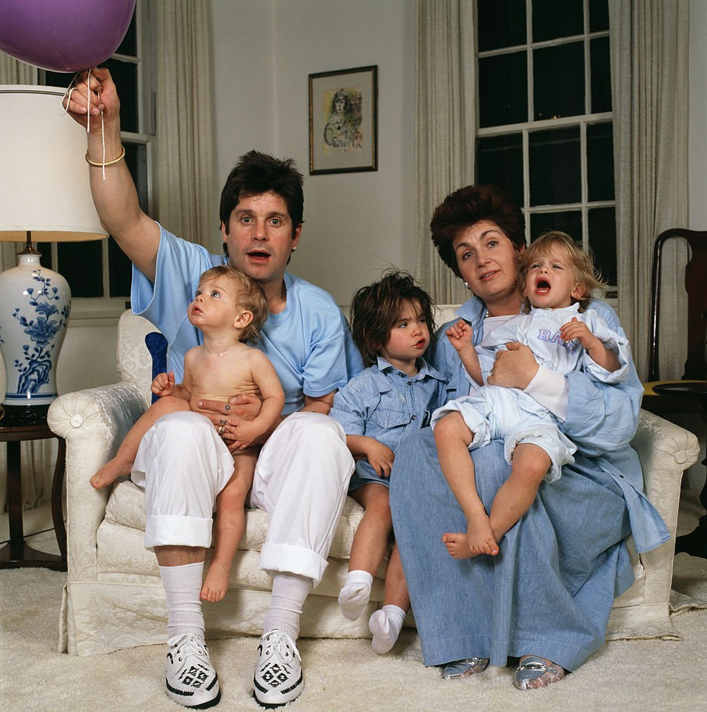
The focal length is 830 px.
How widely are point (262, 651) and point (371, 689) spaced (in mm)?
247

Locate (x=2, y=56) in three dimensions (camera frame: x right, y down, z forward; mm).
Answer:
(-1439, -1227, 3389)

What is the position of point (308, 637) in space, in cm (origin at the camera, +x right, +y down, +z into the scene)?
(-11, 69, 204)

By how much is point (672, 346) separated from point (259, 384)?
243cm

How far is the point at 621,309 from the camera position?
3.90m

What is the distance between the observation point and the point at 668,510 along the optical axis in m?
1.96

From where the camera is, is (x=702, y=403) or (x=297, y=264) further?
(x=297, y=264)

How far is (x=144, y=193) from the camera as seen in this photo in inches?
163

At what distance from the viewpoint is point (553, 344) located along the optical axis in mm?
2002

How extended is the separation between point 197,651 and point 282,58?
3.93 meters

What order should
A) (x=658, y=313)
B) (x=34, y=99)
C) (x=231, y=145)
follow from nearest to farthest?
(x=34, y=99), (x=658, y=313), (x=231, y=145)

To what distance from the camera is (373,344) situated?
7.38ft

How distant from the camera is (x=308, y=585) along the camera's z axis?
1.80 m

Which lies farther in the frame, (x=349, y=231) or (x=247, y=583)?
(x=349, y=231)

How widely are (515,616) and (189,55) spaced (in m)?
3.36

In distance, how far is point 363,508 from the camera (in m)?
2.00

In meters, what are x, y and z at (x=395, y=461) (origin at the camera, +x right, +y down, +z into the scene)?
(0.10, 0.25, 1.95)

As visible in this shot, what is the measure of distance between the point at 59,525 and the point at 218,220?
212cm

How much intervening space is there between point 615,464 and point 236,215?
45.4 inches

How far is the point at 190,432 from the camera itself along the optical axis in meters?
1.79

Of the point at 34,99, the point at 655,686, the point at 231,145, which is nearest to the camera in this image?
the point at 655,686

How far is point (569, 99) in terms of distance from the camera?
4.22 m
